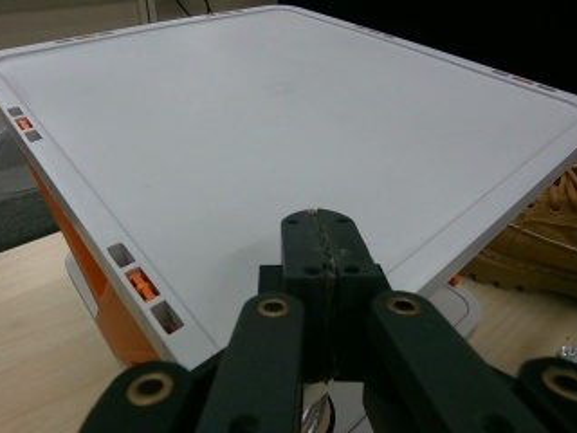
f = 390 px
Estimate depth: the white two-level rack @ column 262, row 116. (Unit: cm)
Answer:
18.0
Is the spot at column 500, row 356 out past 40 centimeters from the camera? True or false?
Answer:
false
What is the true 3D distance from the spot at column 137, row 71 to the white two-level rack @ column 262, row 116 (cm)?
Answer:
8.4
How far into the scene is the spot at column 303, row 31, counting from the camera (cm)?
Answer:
27.3
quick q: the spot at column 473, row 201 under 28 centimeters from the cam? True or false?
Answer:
true
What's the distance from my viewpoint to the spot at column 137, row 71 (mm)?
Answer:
211
